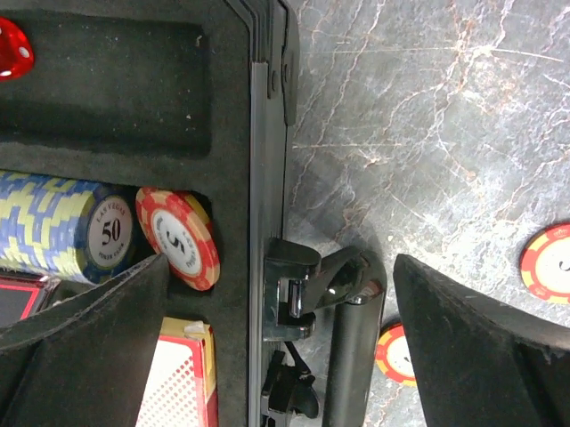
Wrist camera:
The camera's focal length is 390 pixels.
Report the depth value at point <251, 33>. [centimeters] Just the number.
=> 10.7
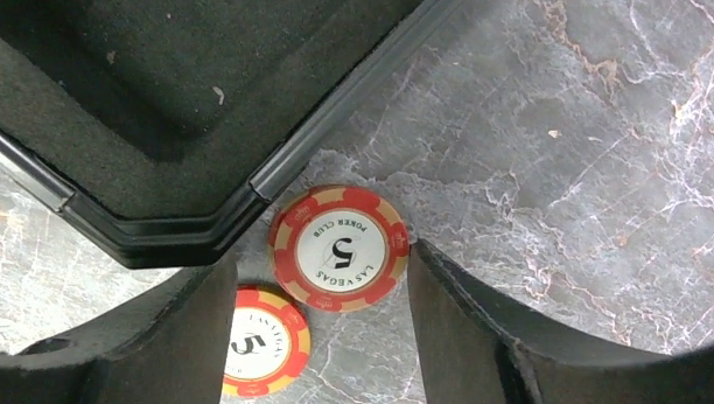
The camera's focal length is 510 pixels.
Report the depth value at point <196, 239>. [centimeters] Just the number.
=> 9.0
